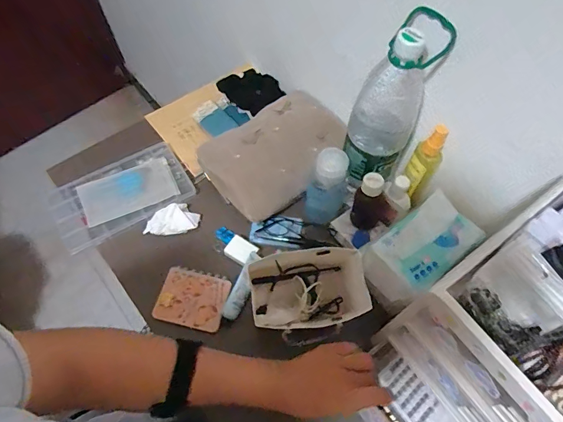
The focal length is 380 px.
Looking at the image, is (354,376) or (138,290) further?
(138,290)

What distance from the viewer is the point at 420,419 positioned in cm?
48.0

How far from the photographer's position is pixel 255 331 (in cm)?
56.4

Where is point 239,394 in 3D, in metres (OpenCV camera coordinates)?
(-0.046, 0.199, 0.411)

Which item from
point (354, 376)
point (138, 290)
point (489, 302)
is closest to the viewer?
point (489, 302)

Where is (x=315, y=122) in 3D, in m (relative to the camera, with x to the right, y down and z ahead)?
(0.059, -0.153, 0.649)

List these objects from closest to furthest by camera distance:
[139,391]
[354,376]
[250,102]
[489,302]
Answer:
[489,302] → [139,391] → [354,376] → [250,102]

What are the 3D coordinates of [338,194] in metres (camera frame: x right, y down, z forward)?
(0.097, -0.028, 0.637)

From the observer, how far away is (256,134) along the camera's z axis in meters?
0.634

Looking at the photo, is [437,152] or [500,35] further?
[500,35]

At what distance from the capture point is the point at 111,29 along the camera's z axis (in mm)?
540

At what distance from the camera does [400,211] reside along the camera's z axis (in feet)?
1.932

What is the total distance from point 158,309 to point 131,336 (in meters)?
0.187

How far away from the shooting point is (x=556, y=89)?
0.640 metres

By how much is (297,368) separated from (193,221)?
313 millimetres

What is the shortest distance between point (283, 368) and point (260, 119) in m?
0.423

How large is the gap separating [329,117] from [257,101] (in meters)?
0.206

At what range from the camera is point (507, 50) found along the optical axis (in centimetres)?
64.5

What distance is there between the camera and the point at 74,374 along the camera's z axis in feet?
1.131

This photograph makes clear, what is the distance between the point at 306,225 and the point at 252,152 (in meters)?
0.154

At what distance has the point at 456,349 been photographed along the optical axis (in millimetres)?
366

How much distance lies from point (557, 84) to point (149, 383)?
2.519ft

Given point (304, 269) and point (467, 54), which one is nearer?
point (304, 269)
